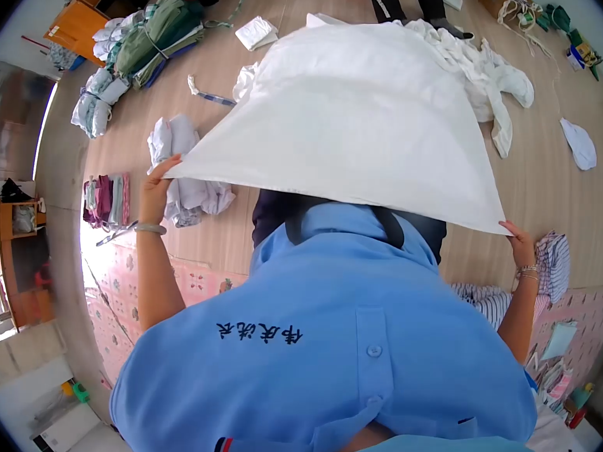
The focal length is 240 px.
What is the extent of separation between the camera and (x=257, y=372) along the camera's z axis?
145mm

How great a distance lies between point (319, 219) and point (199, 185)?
572mm

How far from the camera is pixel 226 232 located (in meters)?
0.894

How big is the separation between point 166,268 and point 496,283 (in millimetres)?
1186

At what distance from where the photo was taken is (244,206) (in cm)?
87.2

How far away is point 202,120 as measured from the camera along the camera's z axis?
824 millimetres

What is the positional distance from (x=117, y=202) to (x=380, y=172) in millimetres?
1136

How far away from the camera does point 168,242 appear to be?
36.41 inches

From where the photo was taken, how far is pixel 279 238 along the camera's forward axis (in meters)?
0.379

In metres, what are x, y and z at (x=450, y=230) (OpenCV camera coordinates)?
(0.557, 0.018, 0.768)

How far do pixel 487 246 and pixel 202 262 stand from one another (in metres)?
1.182

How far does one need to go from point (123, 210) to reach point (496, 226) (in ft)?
4.588

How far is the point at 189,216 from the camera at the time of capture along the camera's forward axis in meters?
0.787

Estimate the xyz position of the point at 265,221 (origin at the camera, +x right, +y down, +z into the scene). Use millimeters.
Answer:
(-76, -9, 499)

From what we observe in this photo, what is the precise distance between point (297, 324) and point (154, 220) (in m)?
0.339

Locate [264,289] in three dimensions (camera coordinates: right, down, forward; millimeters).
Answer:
(-32, 56, 202)

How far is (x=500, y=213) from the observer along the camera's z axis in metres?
0.422

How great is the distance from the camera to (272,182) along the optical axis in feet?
1.268
